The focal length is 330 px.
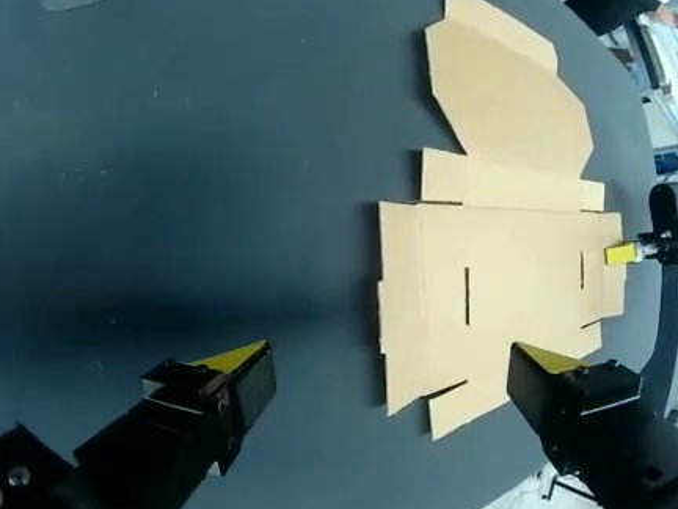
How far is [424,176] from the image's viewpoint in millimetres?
217

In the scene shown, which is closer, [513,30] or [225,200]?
[225,200]

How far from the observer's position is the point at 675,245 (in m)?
0.255

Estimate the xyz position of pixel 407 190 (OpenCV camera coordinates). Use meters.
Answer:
(0.046, -0.043, 0.217)

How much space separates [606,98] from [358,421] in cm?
59.1

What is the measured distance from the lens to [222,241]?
17.4 centimetres

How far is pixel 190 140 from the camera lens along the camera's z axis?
6.51 inches

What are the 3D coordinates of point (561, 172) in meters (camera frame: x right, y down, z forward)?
(0.234, -0.087, 0.287)

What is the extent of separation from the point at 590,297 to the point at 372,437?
0.999ft

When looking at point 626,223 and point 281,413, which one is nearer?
point 281,413

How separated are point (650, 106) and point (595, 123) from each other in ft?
10.929

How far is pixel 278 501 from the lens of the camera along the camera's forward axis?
180 mm

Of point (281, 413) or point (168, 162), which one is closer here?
point (168, 162)

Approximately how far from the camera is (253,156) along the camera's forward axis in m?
0.179

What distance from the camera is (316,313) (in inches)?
7.63

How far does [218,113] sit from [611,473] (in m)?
0.220

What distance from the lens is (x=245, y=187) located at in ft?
0.585

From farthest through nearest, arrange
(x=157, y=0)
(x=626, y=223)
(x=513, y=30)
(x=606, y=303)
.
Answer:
(x=626, y=223)
(x=606, y=303)
(x=513, y=30)
(x=157, y=0)

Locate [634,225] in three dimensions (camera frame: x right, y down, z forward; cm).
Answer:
(50.0, -4.2, 39.7)

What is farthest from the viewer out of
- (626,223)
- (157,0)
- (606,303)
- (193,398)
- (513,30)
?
(626,223)

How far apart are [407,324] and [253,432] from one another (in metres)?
0.123

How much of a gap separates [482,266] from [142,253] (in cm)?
23.4

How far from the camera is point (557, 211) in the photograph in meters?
0.283
